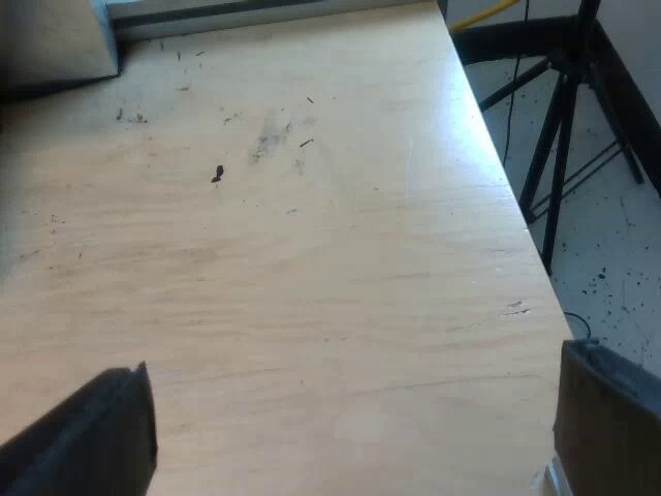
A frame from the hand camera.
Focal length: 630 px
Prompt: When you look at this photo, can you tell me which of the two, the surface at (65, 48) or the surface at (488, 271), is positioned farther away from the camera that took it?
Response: surface at (65, 48)

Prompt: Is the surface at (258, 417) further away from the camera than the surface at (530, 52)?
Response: No.

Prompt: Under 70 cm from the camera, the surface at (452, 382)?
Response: Yes.

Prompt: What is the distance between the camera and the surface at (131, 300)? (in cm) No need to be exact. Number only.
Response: 33

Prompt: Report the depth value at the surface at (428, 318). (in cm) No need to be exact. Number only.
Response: 31

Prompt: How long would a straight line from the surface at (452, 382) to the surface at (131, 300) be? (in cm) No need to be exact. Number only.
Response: 17

